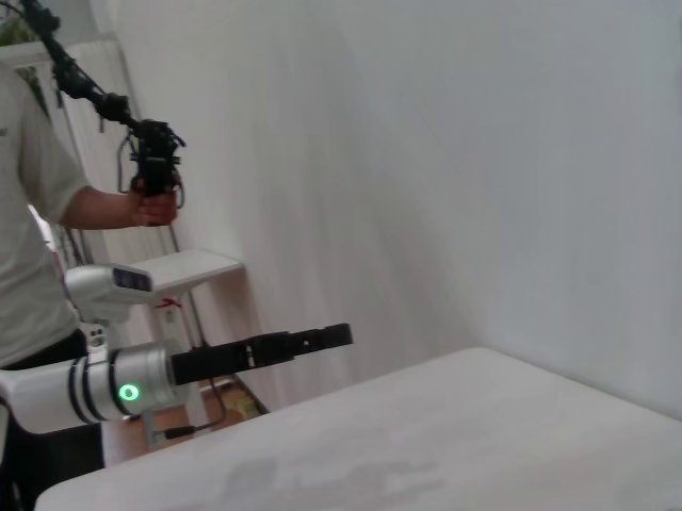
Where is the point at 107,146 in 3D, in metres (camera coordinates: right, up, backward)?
(-1.112, 0.512, -2.998)

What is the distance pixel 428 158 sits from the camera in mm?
915

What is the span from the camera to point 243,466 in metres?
0.73

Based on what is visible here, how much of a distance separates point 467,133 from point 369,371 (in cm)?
63.7

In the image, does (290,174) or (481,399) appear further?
(290,174)

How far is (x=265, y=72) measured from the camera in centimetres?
141.3

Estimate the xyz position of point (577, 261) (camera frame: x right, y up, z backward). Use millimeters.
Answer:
(248, -4, -704)

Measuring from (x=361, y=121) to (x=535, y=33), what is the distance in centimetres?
43.0

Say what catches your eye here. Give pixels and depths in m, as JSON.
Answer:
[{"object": "person", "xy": [37, 267], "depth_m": 1.045}]

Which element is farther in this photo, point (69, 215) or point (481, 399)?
point (69, 215)

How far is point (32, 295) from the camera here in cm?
103.5

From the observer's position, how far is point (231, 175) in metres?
1.89

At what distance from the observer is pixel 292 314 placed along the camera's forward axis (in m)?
1.70

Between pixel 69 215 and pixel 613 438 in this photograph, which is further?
pixel 69 215

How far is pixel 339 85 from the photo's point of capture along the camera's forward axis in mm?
1109

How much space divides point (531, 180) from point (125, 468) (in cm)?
58.5

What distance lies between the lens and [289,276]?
1643mm

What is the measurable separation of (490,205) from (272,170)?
0.83 m
